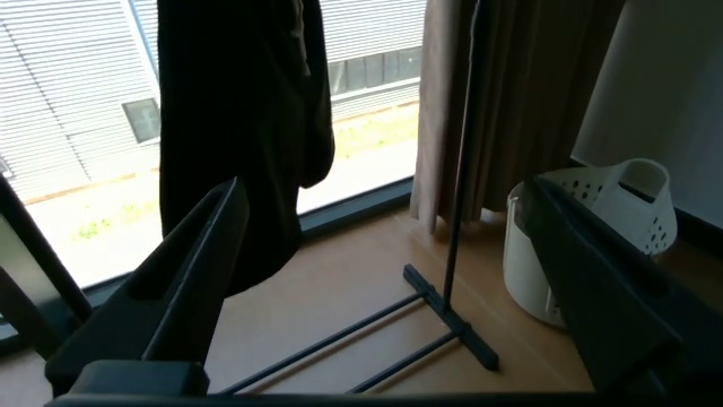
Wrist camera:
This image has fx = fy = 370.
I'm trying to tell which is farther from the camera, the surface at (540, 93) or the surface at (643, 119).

the surface at (643, 119)

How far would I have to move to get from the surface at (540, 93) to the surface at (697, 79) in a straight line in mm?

~543 mm

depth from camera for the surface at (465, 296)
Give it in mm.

~1169 mm

